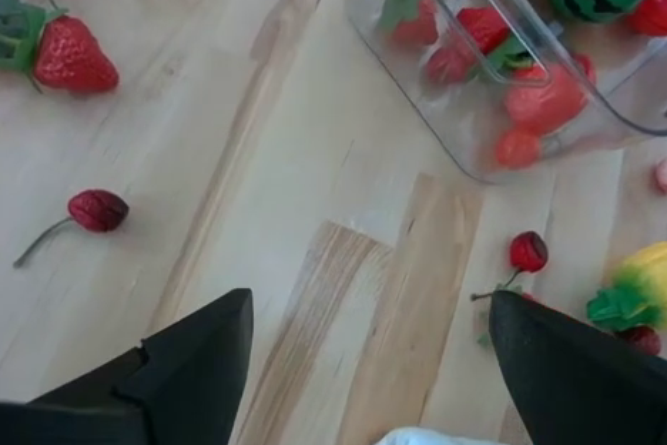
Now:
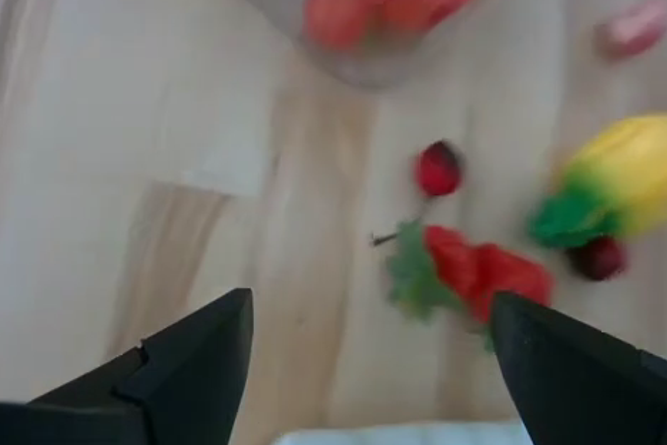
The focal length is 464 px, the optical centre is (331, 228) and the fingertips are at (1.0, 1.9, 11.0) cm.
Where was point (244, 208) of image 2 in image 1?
[384, 254]
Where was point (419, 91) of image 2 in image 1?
[517, 192]
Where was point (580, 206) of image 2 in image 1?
[629, 299]
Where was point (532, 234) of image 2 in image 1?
[586, 314]
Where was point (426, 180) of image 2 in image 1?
[517, 259]
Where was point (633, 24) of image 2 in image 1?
out of view
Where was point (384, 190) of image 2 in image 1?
[482, 260]
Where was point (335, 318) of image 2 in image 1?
[438, 350]
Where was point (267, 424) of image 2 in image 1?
[380, 420]
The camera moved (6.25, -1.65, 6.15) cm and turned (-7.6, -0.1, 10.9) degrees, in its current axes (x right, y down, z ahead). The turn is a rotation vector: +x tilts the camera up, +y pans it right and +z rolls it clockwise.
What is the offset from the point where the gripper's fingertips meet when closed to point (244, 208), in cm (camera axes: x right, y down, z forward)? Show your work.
In image 1: (384, 254)
Lens distortion: small
Without the rotation = (384, 254) rotated by (7.6, 0.1, -10.9) degrees = (383, 182)
Disparity in x = 383 - 244 = 139 px
Pixels from centre = 383 - 331 = 52 px
Depth = (focal length * move right - pixels from centre * move ahead) / disparity = (464 * 6.25 - 52 * 6.15) / 139 = (2900 - 319.8) / 139 = 2580.2 / 139 = 18.6 cm
Right of the camera = (x - centre x) * depth / focal length = (244 - 331) * 18.6 / 464 = -3.5 cm
Down from the camera = (y - centre y) * depth / focal length = (208 - 228) * 18.6 / 464 = -0.8 cm
Offset = (right, down, depth) - fingertips = (-3.5, -0.8, 18.6) - (1.0, 1.9, 11.0) = (-4.5, -2.7, 7.6) cm
Is that point where the fingertips would close? no
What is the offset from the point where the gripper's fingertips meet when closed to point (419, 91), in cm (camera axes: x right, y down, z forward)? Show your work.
In image 1: (517, 192)
Lens distortion: small
Without the rotation = (517, 192) rotated by (7.6, 0.1, -10.9) degrees = (506, 94)
Disparity in x = 506 - 419 = 87 px
Pixels from centre = 506 - 331 = 175 px
Depth = (focal length * move right - pixels from centre * move ahead) / disparity = (464 * 6.25 - 175 * 6.15) / 87 = (2900 - 1076.25) / 87 = 1823.75 / 87 = 21.0 cm
Right of the camera = (x - centre x) * depth / focal length = (419 - 331) * 21.0 / 464 = 4.0 cm
Down from the camera = (y - centre y) * depth / focal length = (91 - 228) * 21.0 / 464 = -6.2 cm
Offset = (right, down, depth) - fingertips = (4.0, -6.2, 21.0) - (1.0, 1.9, 11.0) = (3.0, -8.1, 10.0) cm
Is that point where the fingertips would close? no
